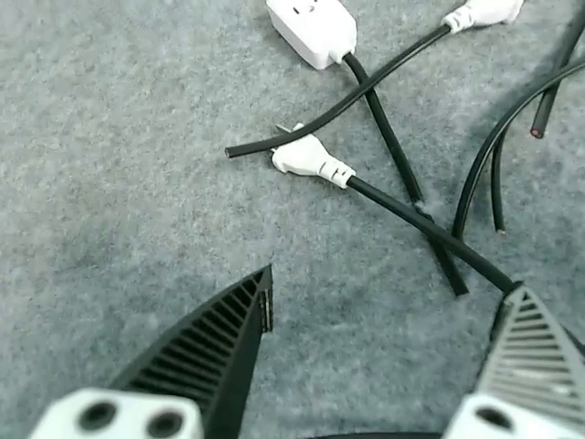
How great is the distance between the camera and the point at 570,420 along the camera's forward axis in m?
0.07

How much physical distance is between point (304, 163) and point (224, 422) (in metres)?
0.13

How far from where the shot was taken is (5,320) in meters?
0.21

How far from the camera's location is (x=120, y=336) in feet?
0.64

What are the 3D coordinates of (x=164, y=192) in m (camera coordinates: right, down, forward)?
(-0.068, -0.014, 0.218)

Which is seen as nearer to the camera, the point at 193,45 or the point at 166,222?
the point at 166,222

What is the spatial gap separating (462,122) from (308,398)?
141mm

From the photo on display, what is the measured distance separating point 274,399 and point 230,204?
92 mm

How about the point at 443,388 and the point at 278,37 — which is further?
the point at 278,37

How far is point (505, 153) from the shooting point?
18.4 cm

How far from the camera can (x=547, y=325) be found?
94 millimetres

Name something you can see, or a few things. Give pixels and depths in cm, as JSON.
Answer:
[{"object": "loose plug", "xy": [311, 160], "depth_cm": 19.2}]

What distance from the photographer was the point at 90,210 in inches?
8.85

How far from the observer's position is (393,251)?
7.05 inches

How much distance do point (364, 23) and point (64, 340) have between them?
0.742 ft

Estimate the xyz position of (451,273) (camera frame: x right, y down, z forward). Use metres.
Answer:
(0.064, 0.021, 0.167)

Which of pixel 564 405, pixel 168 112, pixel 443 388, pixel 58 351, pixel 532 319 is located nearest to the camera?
pixel 564 405

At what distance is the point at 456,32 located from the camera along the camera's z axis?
21.3 centimetres
